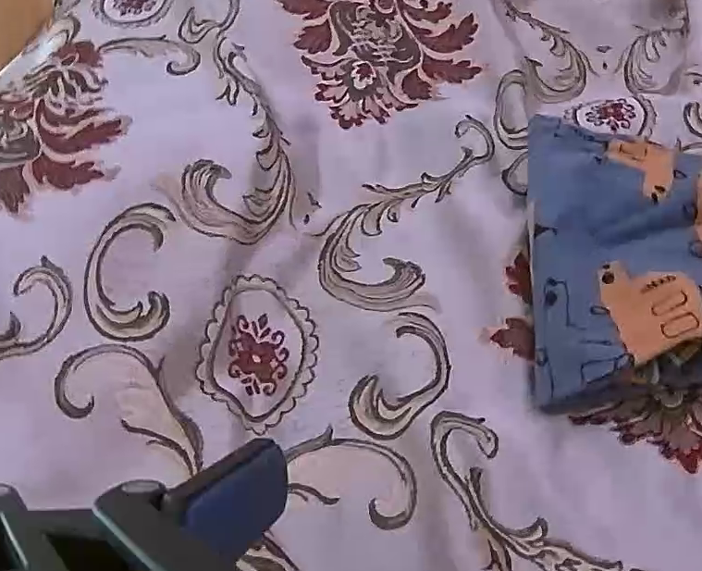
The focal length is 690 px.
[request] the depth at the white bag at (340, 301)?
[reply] I don't see any white bag in this image.
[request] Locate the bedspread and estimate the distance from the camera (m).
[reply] (240, 212), 0.348 meters
